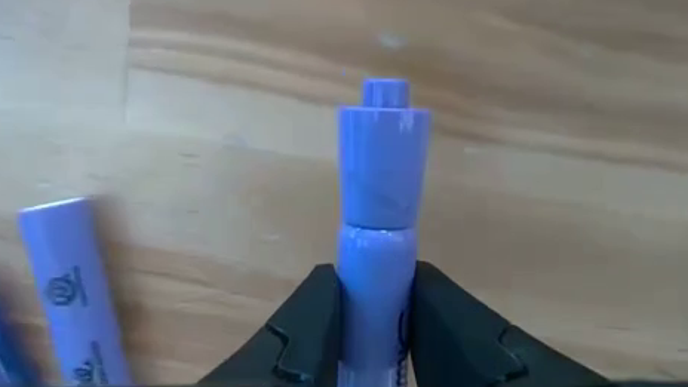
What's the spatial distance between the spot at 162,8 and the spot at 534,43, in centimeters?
roughly 10.0 cm
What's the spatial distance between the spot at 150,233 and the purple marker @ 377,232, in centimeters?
roughly 8.3 cm
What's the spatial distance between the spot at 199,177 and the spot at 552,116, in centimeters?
roughly 9.7 cm
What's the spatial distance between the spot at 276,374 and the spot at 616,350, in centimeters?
roughly 11.0 cm
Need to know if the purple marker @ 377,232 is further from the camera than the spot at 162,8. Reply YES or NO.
NO
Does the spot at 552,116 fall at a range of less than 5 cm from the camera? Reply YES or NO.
NO
